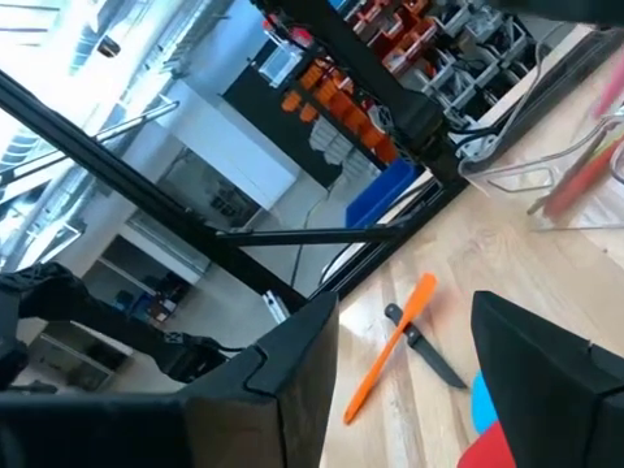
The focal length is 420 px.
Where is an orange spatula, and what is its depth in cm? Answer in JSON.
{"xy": [423, 291], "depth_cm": 52.5}
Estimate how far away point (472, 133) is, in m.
0.685
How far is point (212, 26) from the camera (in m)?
4.526
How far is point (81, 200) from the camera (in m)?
4.973
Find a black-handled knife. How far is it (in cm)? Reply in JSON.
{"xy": [417, 343], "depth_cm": 48.6}
